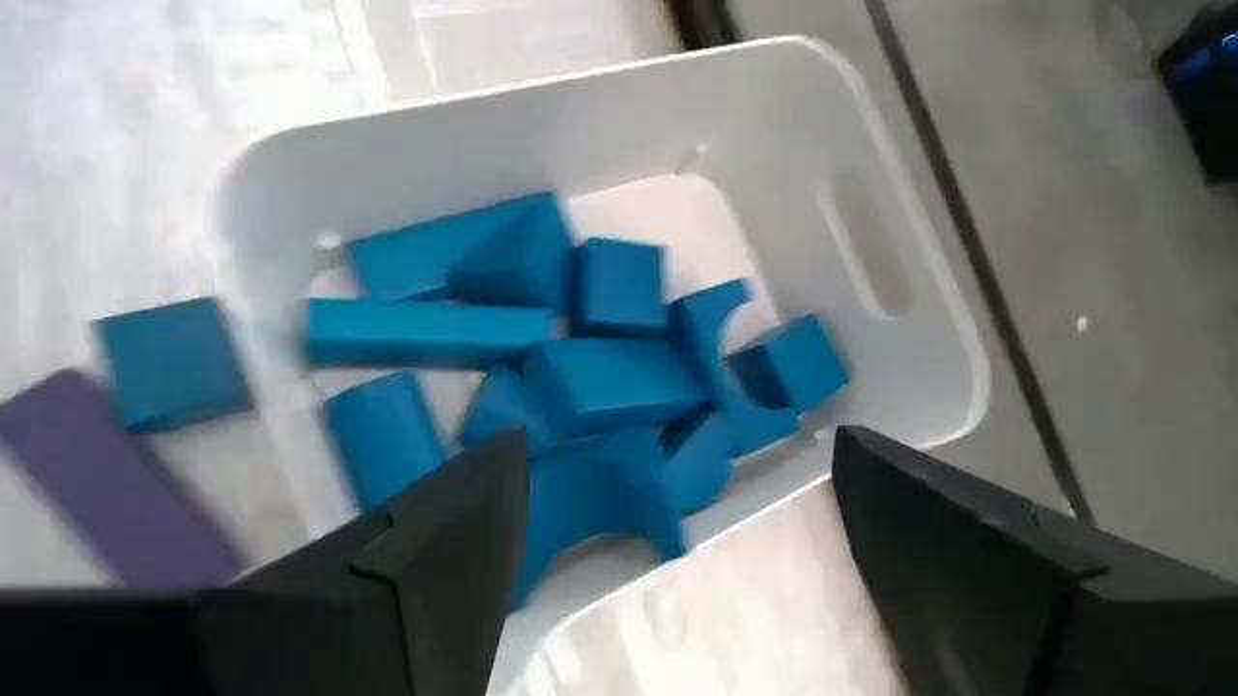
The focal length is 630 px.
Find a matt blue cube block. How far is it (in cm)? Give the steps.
Pixel: (621, 306)
Endpoints: (619, 242), (619, 333)
Size in the image = 333 − 242 = 91 px
True size ≈ 3.2 cm
Distance from the camera = focal length × true size ÷ size in the image = 630 × 3.2 ÷ 91 = 22.2 cm
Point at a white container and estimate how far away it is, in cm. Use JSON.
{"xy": [716, 153], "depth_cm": 26.1}
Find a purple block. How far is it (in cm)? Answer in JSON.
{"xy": [151, 534], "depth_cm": 17.4}
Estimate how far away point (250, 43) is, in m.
0.228
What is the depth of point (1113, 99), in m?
1.863
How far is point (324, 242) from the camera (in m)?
0.203
